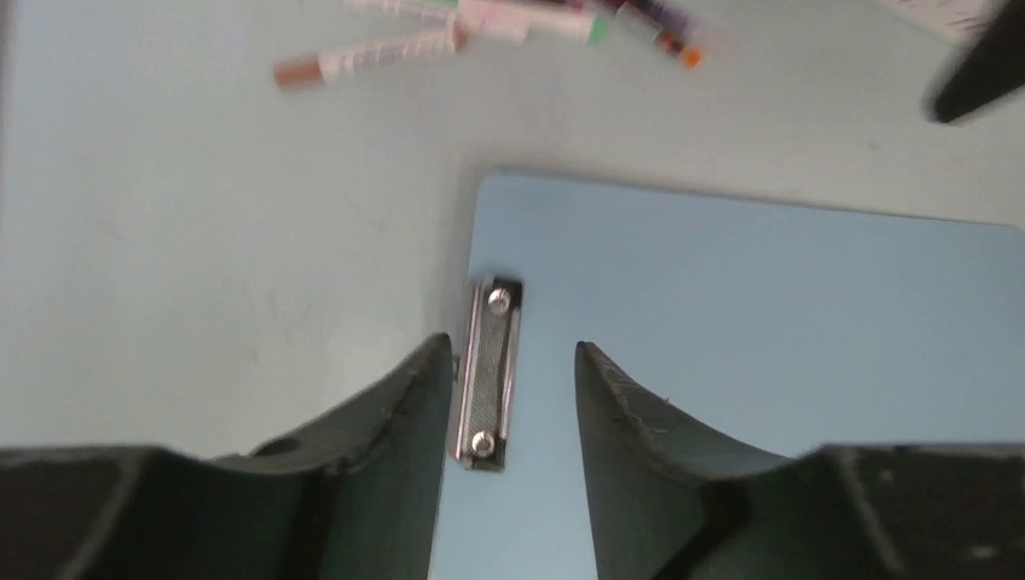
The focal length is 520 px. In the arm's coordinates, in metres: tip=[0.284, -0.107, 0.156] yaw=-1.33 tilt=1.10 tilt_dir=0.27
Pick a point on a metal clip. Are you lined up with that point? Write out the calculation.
Metal clip: pixel (492, 335)
Where the gripper would land if lowered straight down: (530, 378)
Gap right in the picture: about -0.019 m
Gap up in the picture: about 0.021 m
Picture right, in the arm's axes = (cos(yaw), sin(yaw)) = (cos(-1.33), sin(-1.33)) = (0.238, -0.971)
Picture up, in the arm's axes = (-sin(yaw), cos(yaw)) = (0.971, 0.238)
Move = gap right * picture right + gap up * picture up = -0.019 * (0.238, -0.971) + 0.021 * (0.971, 0.238) = (0.016, 0.023) m
New position = tip + move = (0.284, -0.107) + (0.016, 0.023) = (0.300, -0.084) m
Length of the move = sqrt(0.016^2 + 0.023^2) = 0.028 m
Lined up (within 0.02 m)? 0.028 >= 0.02, so no
